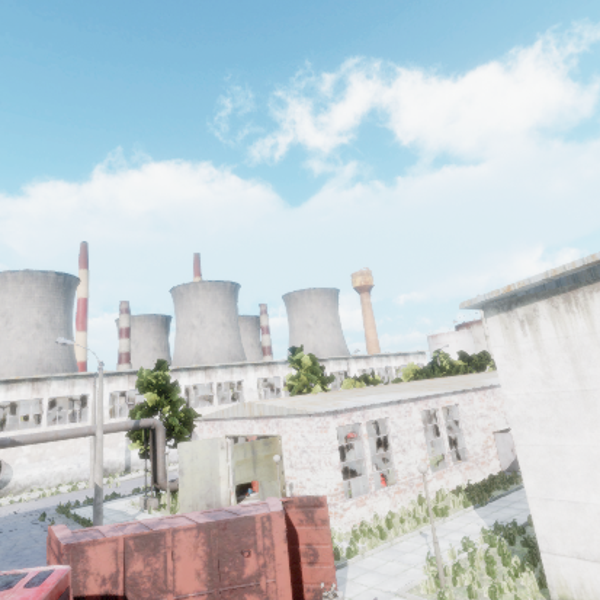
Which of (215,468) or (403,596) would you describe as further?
(215,468)

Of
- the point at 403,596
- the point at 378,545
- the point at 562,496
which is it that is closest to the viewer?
the point at 562,496

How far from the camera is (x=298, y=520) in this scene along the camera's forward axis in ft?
48.1

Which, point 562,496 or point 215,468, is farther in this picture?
point 215,468

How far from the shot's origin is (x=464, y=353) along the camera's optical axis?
61804 millimetres

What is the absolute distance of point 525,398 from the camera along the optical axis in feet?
45.5

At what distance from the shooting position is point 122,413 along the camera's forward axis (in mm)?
75140

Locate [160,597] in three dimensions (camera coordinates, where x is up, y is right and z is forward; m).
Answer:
(-7.17, -3.44, 12.43)

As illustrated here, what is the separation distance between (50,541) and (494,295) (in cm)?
1473

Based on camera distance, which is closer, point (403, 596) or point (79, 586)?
point (79, 586)

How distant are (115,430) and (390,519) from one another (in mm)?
17723

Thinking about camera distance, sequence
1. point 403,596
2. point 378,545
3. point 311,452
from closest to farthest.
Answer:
point 403,596
point 378,545
point 311,452

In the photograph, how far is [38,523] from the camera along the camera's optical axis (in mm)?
30769

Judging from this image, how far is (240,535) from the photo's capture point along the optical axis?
12.9 metres

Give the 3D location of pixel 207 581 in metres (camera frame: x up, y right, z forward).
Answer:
(-6.91, -2.34, 12.64)

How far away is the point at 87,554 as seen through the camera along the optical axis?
40.6 ft

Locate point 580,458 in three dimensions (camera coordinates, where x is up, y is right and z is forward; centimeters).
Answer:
(-398, 722, 1278)

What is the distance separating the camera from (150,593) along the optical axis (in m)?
12.4

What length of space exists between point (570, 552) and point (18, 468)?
1761 inches

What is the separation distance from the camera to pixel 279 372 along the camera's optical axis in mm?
62708

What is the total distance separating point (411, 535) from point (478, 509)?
4.69 metres

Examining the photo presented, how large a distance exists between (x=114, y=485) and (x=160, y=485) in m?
13.5

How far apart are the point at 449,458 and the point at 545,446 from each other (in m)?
14.7
